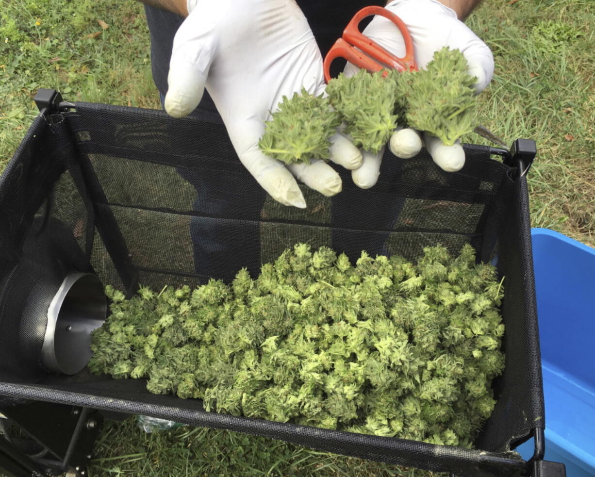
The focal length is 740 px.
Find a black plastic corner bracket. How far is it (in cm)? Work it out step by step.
Pixel: (50, 102)
Edges: (34, 97), (74, 107)
Size in pixels = √((74 - 34)² + (107 - 97)²) = 41 px
Physical size ≈ 4.4 cm
Depth = focal length × physical size / size in pixels = 740 × 4.4 / 41 = 79.4 cm
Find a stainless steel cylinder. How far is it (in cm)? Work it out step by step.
Pixel: (73, 323)
Edges: (57, 372), (89, 273)
Size in pixels = √((89 - 57)² + (372 - 273)²) = 104 px
Physical size ≈ 12.0 cm
Depth = focal length × physical size / size in pixels = 740 × 12.0 / 104 = 85.4 cm
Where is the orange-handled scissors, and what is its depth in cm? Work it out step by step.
Pixel: (370, 45)
Edges: (331, 47), (412, 44)
Size in pixels = √((412 - 331)² + (47 - 44)²) = 81 px
Physical size ≈ 8.2 cm
Depth = focal length × physical size / size in pixels = 740 × 8.2 / 81 = 74.9 cm
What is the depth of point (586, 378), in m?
0.991
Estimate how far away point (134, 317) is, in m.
0.874
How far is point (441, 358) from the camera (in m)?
0.772
